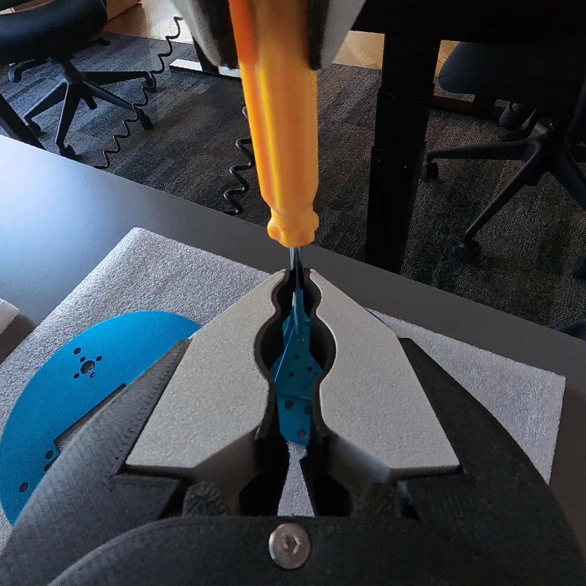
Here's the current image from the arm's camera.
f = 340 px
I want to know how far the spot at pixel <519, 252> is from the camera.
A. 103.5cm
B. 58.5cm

A

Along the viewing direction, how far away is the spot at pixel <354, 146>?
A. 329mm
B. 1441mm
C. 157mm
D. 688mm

B

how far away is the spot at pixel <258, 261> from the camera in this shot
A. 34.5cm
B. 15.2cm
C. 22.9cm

C

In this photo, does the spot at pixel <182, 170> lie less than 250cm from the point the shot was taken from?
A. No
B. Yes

B

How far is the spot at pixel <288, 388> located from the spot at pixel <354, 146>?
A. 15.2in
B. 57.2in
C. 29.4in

B

